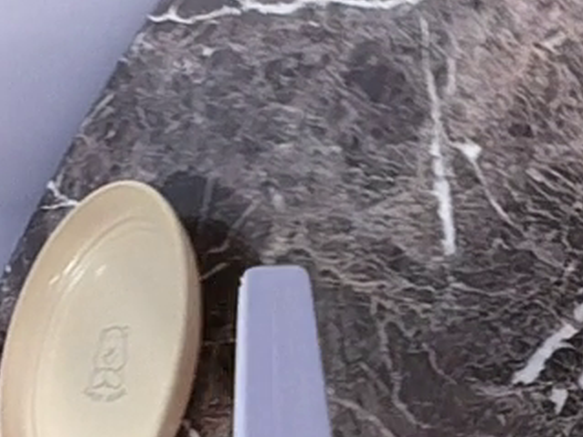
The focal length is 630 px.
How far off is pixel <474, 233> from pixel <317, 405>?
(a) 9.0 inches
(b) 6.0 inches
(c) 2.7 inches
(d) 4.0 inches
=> b
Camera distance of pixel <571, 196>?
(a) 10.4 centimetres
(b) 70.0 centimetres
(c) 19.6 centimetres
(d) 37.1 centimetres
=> c
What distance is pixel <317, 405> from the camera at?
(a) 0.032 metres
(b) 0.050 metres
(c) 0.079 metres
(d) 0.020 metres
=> c
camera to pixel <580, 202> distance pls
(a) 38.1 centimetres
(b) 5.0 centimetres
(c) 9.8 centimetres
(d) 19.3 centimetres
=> d
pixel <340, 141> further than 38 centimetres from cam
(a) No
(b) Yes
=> a
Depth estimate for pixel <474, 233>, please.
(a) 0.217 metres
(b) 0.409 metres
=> a
